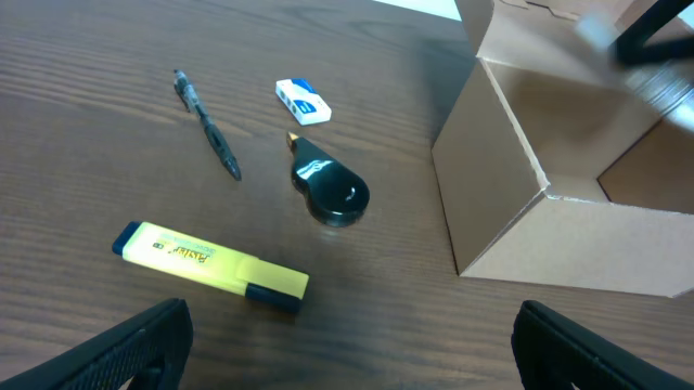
Has the spot at column 402, row 122 got more than 0.2 metres of space between it and the camera? Yes or no?
Yes.

The spot at column 342, row 151 — depth? [m] No need to be exact.
That's 0.31 metres.

What's the range from the camera to the spot at column 621, row 178? [m] No need to be exact.
0.33 metres.

